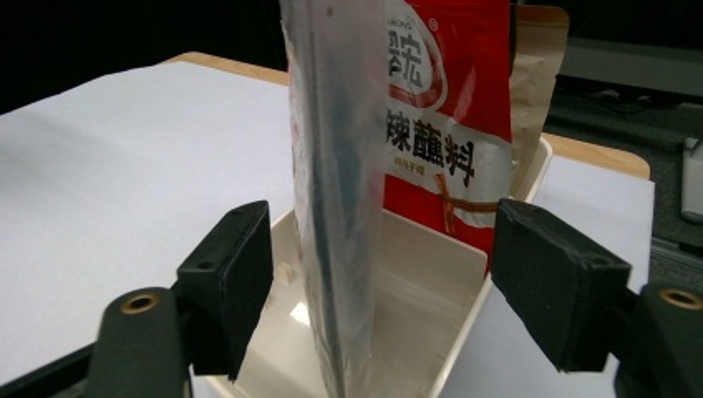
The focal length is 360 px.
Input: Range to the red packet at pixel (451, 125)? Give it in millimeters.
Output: It's about 192 mm away.
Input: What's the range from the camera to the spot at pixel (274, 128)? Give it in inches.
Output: I'd say 17.7 in.
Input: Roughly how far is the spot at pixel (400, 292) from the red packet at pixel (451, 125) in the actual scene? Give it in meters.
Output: I get 0.126 m.
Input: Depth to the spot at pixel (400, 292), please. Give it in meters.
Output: Estimated at 0.258 m.
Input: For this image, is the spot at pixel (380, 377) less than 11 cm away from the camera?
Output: no
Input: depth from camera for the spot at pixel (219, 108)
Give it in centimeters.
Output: Its depth is about 49.7 cm.
